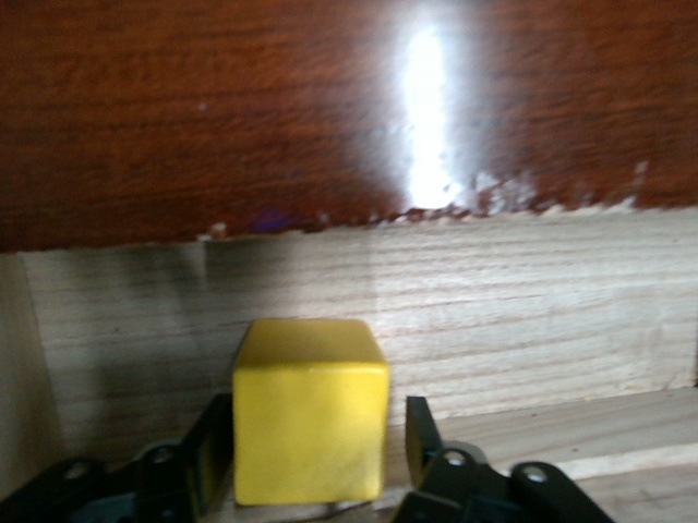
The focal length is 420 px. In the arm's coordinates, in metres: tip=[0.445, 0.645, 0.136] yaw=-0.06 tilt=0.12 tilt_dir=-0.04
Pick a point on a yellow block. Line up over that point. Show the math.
Yellow block: at (311, 378)
Spot straight below the gripper: (323, 416)
Offset right in the picture ≈ -0.005 m
Offset up in the picture ≈ 0.028 m
Picture right, in the arm's axes = (cos(yaw), sin(yaw)) = (cos(-0.06), sin(-0.06)) = (0.998, -0.060)
Picture up, in the arm's axes = (-sin(yaw), cos(yaw)) = (0.060, 0.998)
Move = offset right · picture right + offset up · picture up = -0.005 · (0.998, -0.060) + 0.028 · (0.060, 0.998) = (-0.003, 0.028) m
New position = tip + move = (0.445, 0.645) + (-0.003, 0.028) = (0.442, 0.673) m
Distance to move = √((-0.003)² + 0.028²) = 0.028 m
Lined up to begin with (within 0.02 m)? 0.028 ≥ 0.02, so no
